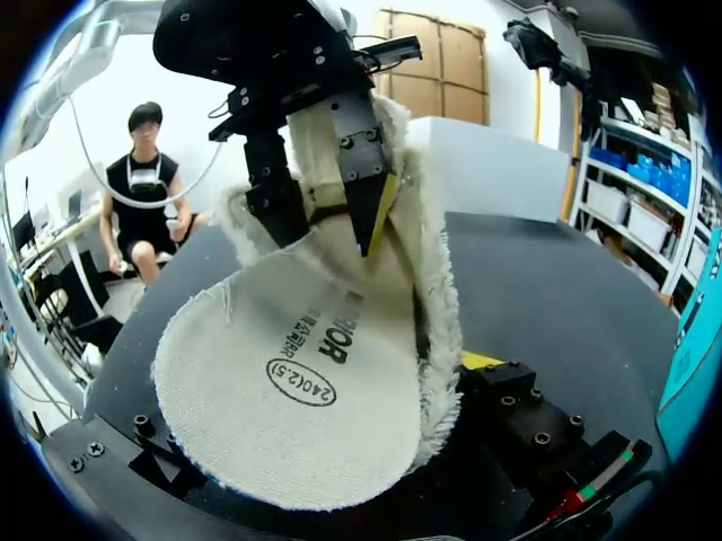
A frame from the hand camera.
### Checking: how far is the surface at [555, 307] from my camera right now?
The camera is 15.2 centimeters from the surface at [555, 307].

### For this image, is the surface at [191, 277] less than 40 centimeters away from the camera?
Yes.

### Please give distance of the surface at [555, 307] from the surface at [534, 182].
About 27.6 centimeters.

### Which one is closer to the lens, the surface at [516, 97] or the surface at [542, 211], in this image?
Looks like the surface at [542, 211].

